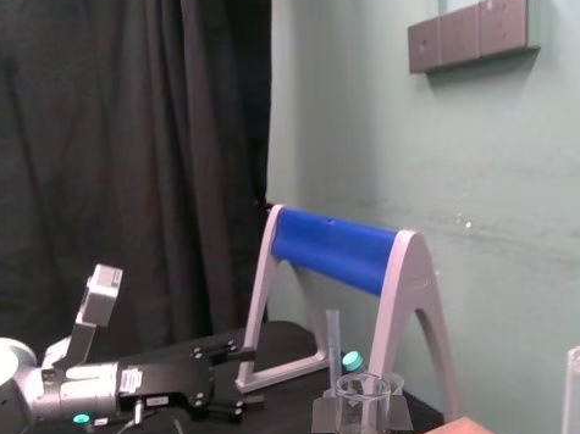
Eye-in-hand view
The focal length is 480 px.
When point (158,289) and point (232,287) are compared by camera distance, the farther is point (158,289).
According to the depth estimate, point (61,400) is 481mm from the camera.
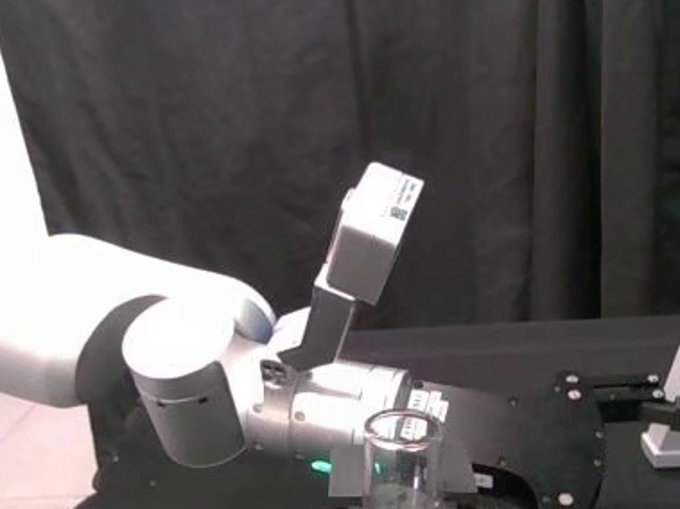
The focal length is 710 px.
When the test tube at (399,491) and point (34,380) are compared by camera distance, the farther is point (34,380).
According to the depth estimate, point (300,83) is 1161mm from the camera.
